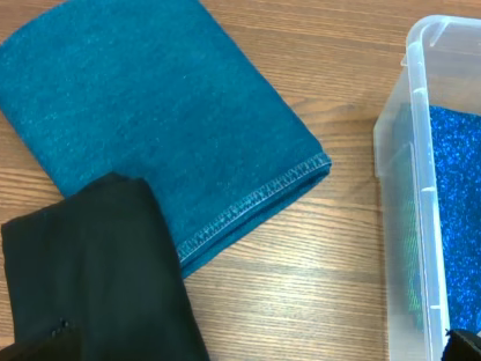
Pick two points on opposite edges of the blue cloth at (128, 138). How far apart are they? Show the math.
True size ~ 22.0 cm
Endpoints: (64, 193), (237, 47)
Size in pixels = sqrt((237 - 64)**2 + (193 - 47)**2) = 226 px
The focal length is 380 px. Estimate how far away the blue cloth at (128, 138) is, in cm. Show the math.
Depth = focal length * true size / size in pixels = 380 * 22.0 / 226 = 37.0 cm
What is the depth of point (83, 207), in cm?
28.9
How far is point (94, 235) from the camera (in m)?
0.289
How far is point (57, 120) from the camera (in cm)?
34.9
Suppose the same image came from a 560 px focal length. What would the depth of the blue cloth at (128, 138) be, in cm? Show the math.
Depth = focal length * true size / size in pixels = 560 * 22.0 / 226 = 54.5 cm
